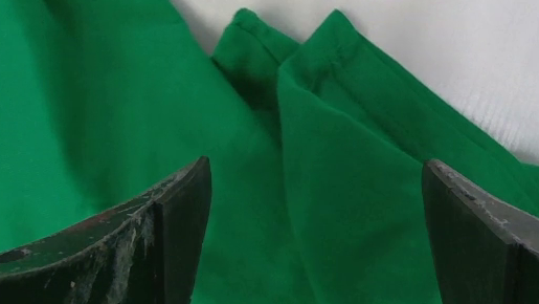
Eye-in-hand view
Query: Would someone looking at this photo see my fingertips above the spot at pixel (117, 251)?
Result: yes
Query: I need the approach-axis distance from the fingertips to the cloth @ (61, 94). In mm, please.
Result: 35mm
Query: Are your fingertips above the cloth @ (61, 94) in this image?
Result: no
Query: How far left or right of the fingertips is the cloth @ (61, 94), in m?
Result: left: 0.099m
